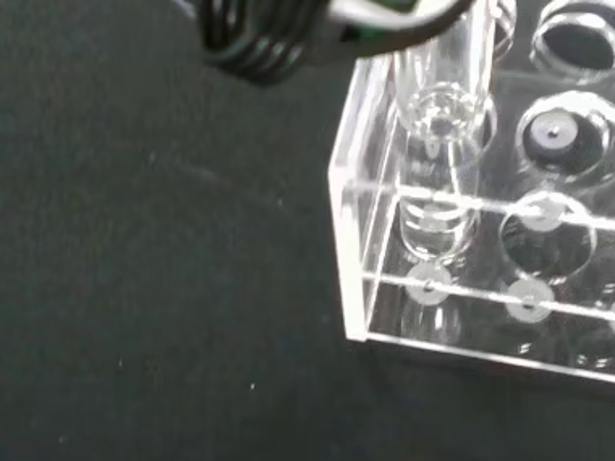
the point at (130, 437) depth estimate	9.1 in
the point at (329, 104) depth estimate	10.6 in
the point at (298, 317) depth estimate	9.5 in
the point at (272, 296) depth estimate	9.6 in
